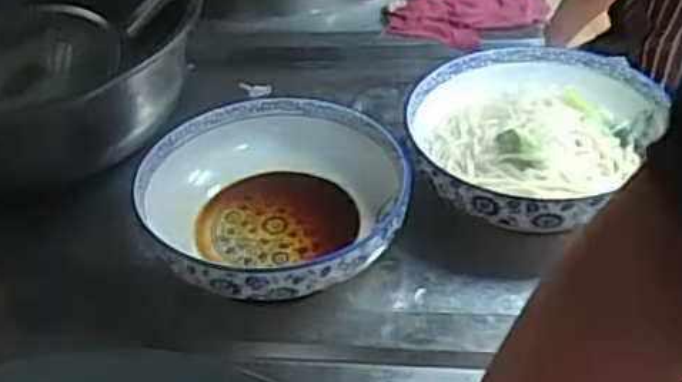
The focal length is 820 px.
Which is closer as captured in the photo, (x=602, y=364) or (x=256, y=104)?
(x=602, y=364)

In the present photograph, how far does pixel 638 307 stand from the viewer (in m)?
0.35

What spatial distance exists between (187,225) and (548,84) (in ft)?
1.20

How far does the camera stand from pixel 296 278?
590 mm

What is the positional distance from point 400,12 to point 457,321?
0.47 meters

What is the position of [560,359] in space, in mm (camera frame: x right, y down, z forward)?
(94, 73, 361)

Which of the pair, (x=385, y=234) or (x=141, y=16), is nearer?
(x=385, y=234)

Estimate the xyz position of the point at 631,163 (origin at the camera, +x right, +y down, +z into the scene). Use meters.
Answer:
(0.249, -0.024, 0.729)

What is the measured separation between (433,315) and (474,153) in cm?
16.2

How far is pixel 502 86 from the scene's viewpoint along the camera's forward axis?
2.620 ft

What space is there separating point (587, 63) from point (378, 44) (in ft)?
0.86

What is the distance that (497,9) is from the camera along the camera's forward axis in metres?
0.99

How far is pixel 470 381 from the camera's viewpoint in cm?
59.2

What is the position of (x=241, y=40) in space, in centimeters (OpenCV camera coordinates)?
(-12.0, -18.1, 97.9)

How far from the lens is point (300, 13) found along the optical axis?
1018mm

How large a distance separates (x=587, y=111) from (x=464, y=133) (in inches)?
4.45

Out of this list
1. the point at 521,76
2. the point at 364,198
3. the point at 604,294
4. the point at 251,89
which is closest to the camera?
the point at 604,294

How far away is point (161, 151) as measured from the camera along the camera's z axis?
70.9 centimetres

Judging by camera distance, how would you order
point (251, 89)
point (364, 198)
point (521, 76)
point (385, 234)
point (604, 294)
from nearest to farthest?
point (604, 294) → point (385, 234) → point (364, 198) → point (521, 76) → point (251, 89)

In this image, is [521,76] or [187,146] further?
[521,76]

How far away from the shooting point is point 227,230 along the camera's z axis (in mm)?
708

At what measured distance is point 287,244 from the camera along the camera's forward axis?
0.69 m

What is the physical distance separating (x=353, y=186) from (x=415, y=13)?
33.4 cm
